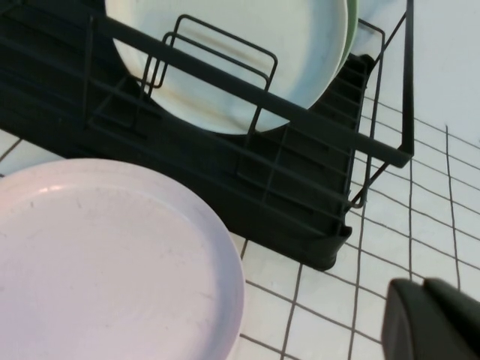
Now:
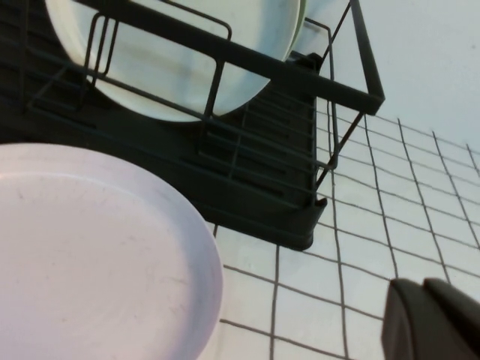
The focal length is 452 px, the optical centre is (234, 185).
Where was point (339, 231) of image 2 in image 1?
[362, 252]
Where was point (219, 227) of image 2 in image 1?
[249, 242]
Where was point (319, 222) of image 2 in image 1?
[344, 241]
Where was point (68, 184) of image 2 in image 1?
[119, 196]
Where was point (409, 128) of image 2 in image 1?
[456, 138]
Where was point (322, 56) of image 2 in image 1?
[374, 59]
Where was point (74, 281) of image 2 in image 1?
[118, 290]
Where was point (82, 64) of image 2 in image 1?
[140, 77]
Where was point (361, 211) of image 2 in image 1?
[388, 232]
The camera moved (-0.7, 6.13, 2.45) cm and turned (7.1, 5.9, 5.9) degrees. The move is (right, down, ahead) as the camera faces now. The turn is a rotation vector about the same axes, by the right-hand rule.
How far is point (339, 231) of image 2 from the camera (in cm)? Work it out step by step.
Same point in image 1: (362, 252)
Lens distortion: small
Without the rotation = (362, 252) rotated by (-7.1, -5.9, -5.9) degrees = (325, 297)
Shift in y = 297 − 231 = 66 px
Pixels from centre = 297 − 185 = 112 px
Depth = (focal length × move down − pixels from centre × move ahead) ÷ shift = (452 × 6.13 − 112 × 2.45) ÷ 66 = (2770.76 − 274.4) ÷ 66 = 2496.36 ÷ 66 = 37.8 cm
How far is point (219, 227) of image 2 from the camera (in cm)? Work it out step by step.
Same point in image 1: (249, 242)
Lens distortion: small
Without the rotation = (249, 242) rotated by (-7.1, -5.9, -5.9) degrees = (211, 301)
Shift in y = 301 − 227 = 74 px
Pixels from centre = 301 − 185 = 116 px
Depth = (focal length × move down − pixels from centre × move ahead) ÷ shift = (452 × 6.13 − 116 × 2.45) ÷ 74 = (2770.76 − 284.2) ÷ 74 = 2486.56 ÷ 74 = 33.6 cm
